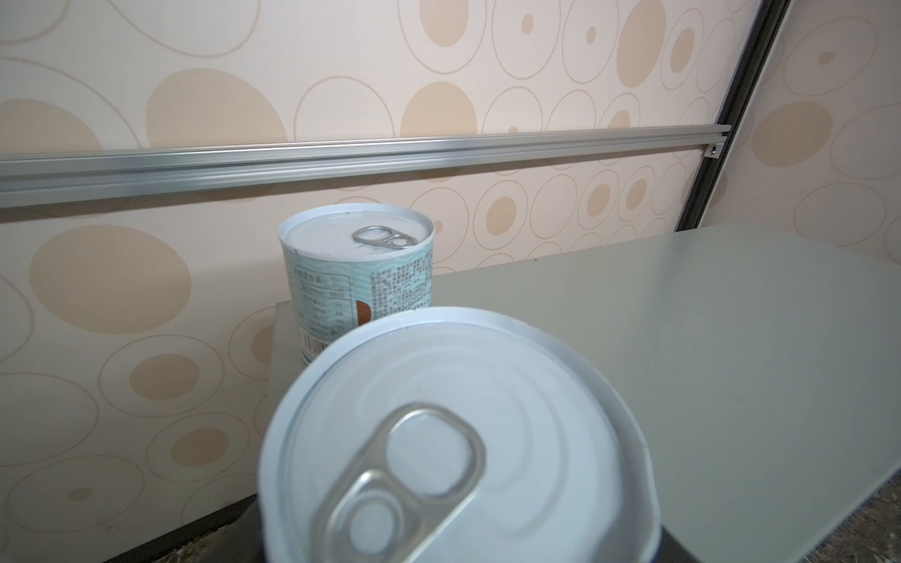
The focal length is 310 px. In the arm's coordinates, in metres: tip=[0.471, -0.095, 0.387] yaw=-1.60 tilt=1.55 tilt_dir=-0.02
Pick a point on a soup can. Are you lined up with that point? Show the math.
Soup can: at (452, 442)
Going straight down, the gripper lands at: (444, 463)
Error right in the image ≈ 0.001 m
Error up in the image ≈ -0.019 m, ignoring height (the point only appears above the landing spot because of the viewpoint)
Image right, in the arm's axes = (cos(yaw), sin(yaw)) = (cos(-1.60), sin(-1.60)) = (-0.029, -1.000)
Image up, in the arm's axes = (-sin(yaw), cos(yaw)) = (1.000, -0.029)
Move = error right × image right + error up × image up = 0.001 × (-0.029, -1.000) + (-0.019) × (1.000, -0.029) = (-0.019, 0.000) m
New position = tip + move = (0.471, -0.095) + (-0.019, 0.000) = (0.452, -0.095) m
Distance to move = √((-0.019)² + 0.000²) = 0.019 m
Lined up (within 0.02 m)? 0.019 < 0.02, so yes
